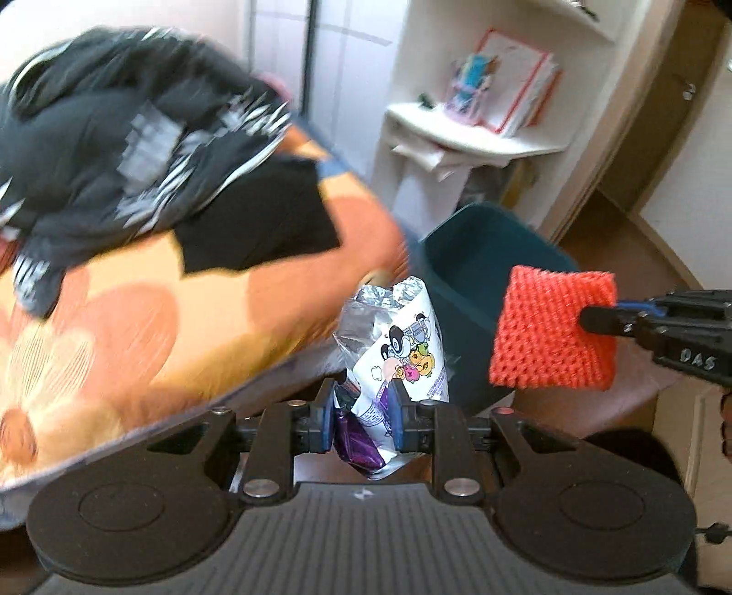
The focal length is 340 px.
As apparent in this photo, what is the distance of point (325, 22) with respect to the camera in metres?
0.81

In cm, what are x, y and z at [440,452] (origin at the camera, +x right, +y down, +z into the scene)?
(1.8, 3.3, 7.3)

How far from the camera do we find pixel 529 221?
1127 mm

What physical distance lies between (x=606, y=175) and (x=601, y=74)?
129.7 centimetres

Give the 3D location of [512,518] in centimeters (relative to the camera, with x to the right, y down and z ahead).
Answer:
(2.5, 3.5, 4.6)

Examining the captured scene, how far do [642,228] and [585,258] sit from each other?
2.876 feet

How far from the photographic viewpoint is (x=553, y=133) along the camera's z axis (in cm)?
85.8

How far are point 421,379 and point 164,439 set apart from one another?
0.440ft

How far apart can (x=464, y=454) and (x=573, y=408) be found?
0.97 metres

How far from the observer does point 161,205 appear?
412 mm

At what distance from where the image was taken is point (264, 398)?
47.9 centimetres

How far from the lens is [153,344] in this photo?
1.130 feet

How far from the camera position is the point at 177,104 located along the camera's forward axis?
397 mm

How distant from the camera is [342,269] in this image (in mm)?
446

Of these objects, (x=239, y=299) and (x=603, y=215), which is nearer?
(x=239, y=299)

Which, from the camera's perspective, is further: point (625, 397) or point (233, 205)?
point (625, 397)

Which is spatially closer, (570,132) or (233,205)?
(233,205)

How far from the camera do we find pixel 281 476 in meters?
0.06

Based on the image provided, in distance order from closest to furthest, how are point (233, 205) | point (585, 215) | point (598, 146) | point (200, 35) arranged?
point (233, 205)
point (598, 146)
point (200, 35)
point (585, 215)

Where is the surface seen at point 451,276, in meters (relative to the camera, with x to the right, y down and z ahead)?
(0.155, -0.056, 0.587)

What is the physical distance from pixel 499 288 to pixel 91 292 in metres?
0.64

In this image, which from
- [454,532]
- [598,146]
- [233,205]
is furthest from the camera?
[598,146]

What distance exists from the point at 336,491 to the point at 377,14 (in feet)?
3.25
